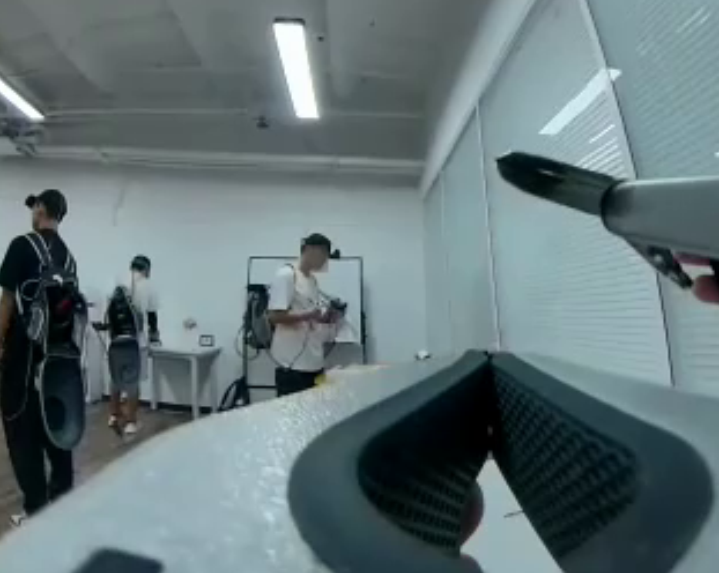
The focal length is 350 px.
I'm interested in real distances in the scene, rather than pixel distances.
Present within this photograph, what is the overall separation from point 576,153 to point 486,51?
3.708 ft

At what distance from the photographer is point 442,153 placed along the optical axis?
8.921 feet

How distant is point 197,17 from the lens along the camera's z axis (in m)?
2.80

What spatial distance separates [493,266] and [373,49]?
8.568ft

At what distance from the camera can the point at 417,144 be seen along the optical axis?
4091mm

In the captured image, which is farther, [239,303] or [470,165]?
[239,303]

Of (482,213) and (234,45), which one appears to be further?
(234,45)

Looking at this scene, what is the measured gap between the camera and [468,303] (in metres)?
2.22

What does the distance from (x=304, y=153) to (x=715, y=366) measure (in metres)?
4.31

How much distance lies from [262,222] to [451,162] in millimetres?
2512

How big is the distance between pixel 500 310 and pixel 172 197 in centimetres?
417.6

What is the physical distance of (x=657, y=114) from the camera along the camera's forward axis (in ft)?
1.69

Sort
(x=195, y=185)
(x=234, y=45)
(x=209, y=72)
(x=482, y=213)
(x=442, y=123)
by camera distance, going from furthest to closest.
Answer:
1. (x=195, y=185)
2. (x=209, y=72)
3. (x=234, y=45)
4. (x=442, y=123)
5. (x=482, y=213)

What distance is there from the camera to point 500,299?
5.391 feet

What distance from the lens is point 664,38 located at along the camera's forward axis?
43.2 centimetres

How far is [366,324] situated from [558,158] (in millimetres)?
3200

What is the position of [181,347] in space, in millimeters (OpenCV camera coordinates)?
(-1985, 728, 4137)

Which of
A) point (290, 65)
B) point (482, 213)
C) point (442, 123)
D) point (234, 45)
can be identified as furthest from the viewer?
point (234, 45)

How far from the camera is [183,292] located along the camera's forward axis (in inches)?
165.42

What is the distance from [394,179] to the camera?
4202 mm

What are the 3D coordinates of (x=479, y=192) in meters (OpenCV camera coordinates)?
(0.668, -0.522, 1.869)

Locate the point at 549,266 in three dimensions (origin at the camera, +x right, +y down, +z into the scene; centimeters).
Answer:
(65.6, -4.4, 112.2)

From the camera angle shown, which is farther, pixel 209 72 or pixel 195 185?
pixel 195 185
